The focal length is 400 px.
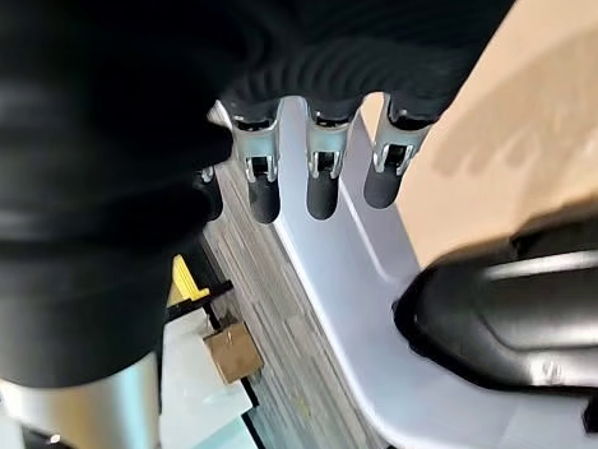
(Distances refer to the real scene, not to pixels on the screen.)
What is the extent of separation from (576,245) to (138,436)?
0.841ft

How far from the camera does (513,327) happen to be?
0.933 ft

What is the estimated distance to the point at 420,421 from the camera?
1.031 feet

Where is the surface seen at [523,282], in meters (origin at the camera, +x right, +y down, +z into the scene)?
(0.148, 0.039, 0.269)

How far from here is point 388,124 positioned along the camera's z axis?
13.6 centimetres

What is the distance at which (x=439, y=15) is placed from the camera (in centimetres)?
7.1

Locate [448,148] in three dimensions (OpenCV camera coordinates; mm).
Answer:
(100, -50, 284)

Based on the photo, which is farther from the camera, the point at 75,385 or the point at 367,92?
the point at 367,92

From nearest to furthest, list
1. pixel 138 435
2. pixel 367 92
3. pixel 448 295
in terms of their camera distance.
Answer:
1. pixel 138 435
2. pixel 367 92
3. pixel 448 295

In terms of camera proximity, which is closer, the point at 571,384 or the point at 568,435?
the point at 568,435

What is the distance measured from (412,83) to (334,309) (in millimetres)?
292

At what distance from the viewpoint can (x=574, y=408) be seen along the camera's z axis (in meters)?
0.24

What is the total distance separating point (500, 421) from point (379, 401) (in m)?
0.11

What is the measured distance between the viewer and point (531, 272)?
10.37 inches

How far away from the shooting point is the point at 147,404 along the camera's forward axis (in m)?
0.07

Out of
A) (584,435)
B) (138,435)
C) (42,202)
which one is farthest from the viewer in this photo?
(584,435)

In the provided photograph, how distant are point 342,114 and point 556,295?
0.20 metres

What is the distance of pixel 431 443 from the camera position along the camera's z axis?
11.18 inches

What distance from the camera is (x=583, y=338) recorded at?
9.74 inches

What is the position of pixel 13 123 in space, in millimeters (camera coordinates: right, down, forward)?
(-30, -11, 43)

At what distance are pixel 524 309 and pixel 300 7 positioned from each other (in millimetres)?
276

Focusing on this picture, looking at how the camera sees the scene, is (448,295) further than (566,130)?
Yes
